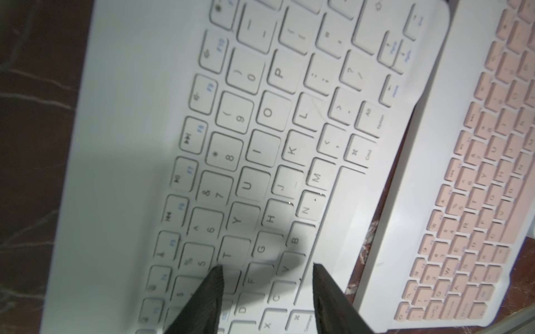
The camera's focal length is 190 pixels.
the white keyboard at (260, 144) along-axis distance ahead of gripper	16 millimeters
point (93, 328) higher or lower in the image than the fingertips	lower
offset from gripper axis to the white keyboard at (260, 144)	3 millimeters left, 58 millimeters up
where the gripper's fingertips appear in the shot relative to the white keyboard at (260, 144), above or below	below
